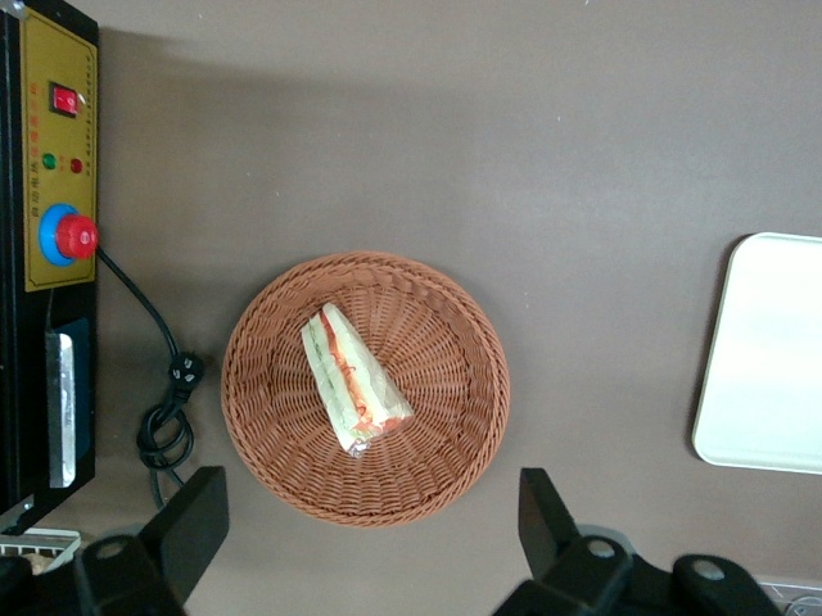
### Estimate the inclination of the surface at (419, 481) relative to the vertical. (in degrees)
Roughly 50 degrees.

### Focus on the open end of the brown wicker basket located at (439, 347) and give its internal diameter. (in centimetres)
Roughly 27.7 centimeters.

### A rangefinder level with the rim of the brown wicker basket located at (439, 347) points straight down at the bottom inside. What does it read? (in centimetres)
Roughly 3.8 centimeters.

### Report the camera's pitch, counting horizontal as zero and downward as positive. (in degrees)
Roughly 81 degrees.

